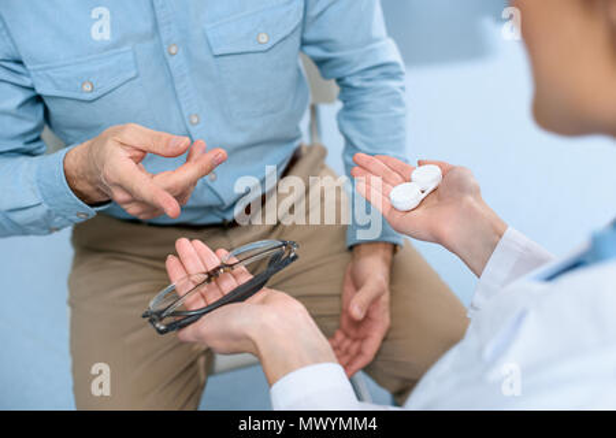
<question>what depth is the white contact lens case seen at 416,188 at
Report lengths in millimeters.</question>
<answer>Roughly 855 mm.</answer>
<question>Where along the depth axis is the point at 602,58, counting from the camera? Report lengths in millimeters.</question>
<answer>It's roughly 601 mm from the lens.</answer>
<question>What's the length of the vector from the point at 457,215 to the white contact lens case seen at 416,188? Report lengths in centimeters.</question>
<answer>The distance is about 4.7 cm.</answer>
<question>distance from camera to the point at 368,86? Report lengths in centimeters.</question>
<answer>About 99.6 cm.</answer>
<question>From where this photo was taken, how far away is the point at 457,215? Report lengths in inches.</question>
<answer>33.2 in, roughly.</answer>
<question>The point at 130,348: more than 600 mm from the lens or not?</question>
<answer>yes</answer>
